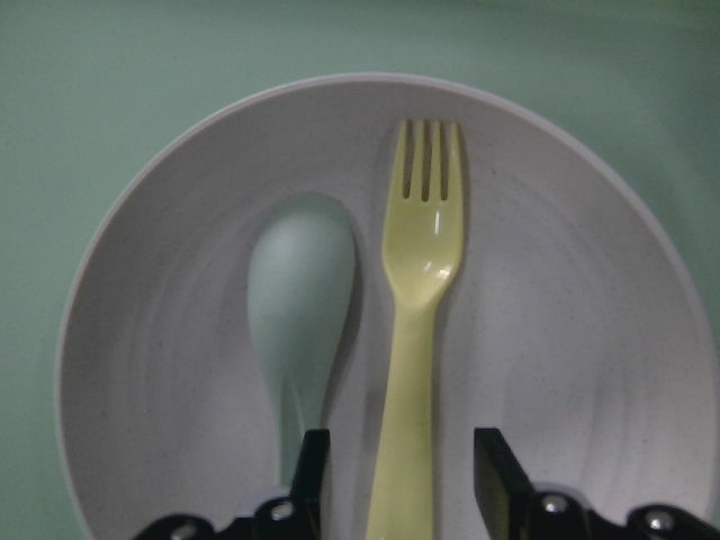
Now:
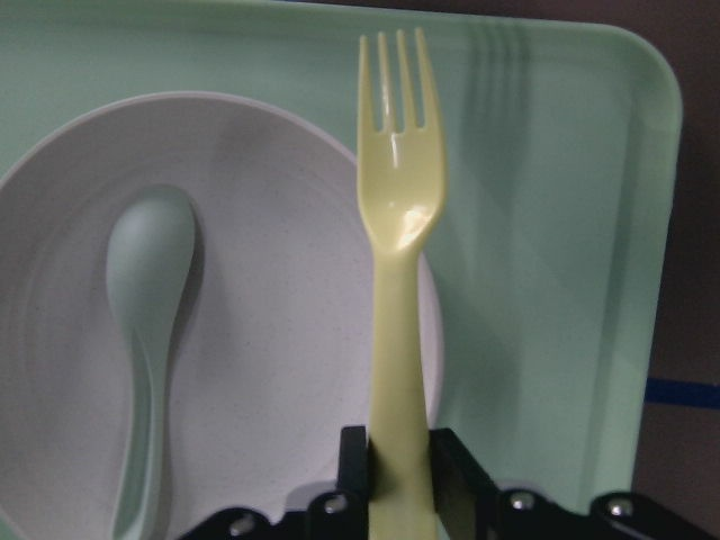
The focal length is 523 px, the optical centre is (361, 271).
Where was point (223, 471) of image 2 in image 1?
out of view
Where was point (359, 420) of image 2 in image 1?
hidden
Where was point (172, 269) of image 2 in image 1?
[326, 300]
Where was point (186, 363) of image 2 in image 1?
[338, 416]
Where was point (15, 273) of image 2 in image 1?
[136, 302]
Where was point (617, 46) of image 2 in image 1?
out of view
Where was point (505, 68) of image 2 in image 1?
out of view
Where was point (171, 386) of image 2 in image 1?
hidden
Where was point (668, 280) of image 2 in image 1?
out of view
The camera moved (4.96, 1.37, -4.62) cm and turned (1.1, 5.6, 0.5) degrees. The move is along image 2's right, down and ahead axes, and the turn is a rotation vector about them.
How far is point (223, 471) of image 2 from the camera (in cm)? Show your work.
In image 1: out of view, so can't triangulate
Depth by eye ≈ 21.9 cm
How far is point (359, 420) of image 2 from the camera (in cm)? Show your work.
In image 1: hidden, so can't triangulate
Depth by eye ≈ 21.4 cm
